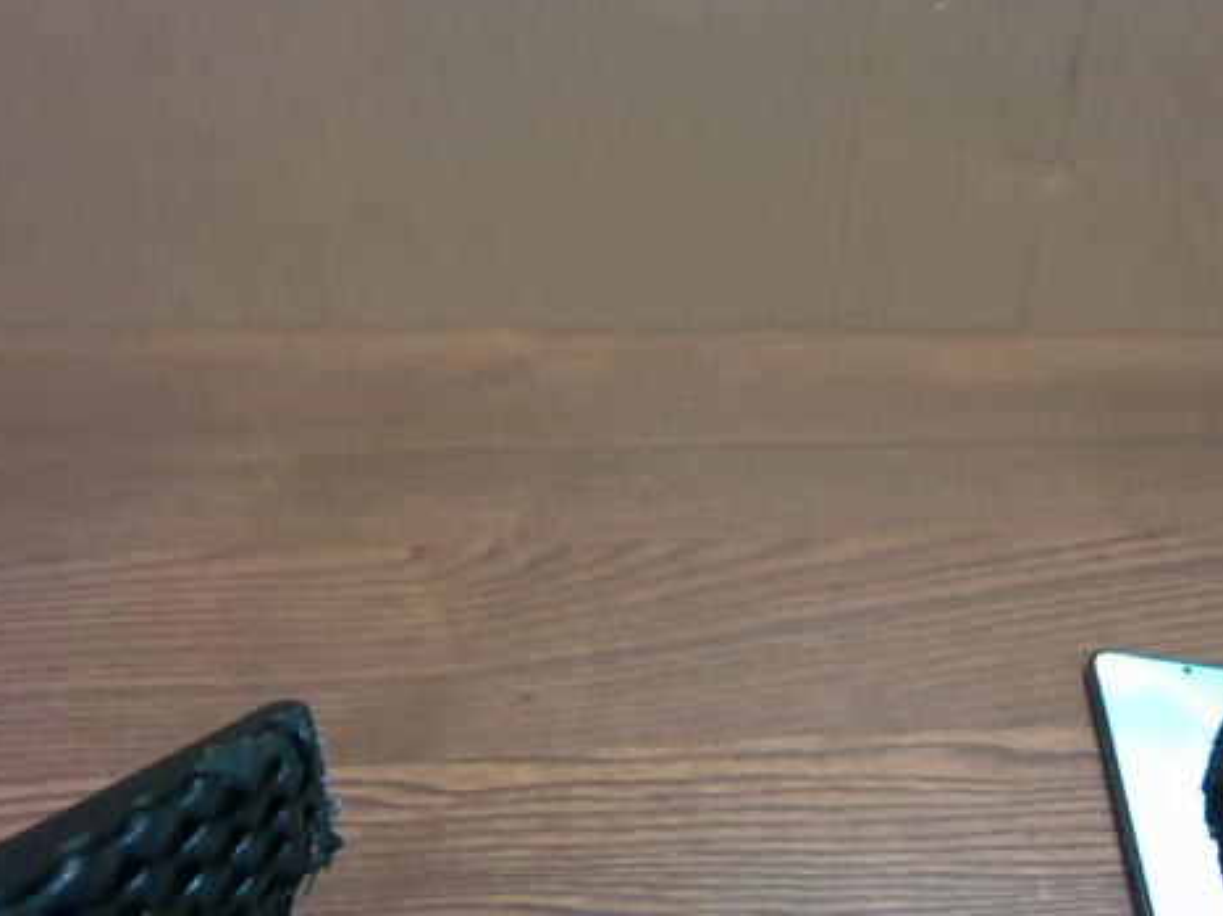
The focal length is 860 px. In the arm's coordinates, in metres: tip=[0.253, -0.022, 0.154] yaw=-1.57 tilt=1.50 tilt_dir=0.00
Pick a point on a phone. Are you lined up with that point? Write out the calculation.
Phone: at (1163, 696)
Going straight down, the gripper lands: below the image
Error right in the image ≈ 0.172 m
Error up in the image ≈ 0.166 m
Image right, in the arm's axes = (cos(yaw), sin(yaw)) = (cos(-1.57), sin(-1.57)) = (0.001, -1.000)
Image up, in the arm's axes = (-sin(yaw), cos(yaw)) = (1.000, 0.001)
Move = error right × image right + error up × image up = 0.172 × (0.001, -1.000) + 0.166 × (1.000, 0.001) = (0.166, -0.172) m
New position = tip + move = (0.253, -0.022) + (0.166, -0.172) = (0.419, -0.194) m
Distance to move = √(0.166² + (-0.172)²) = 0.239 m
Lined up (within 0.02 m)? 0.239 ≥ 0.02, so no
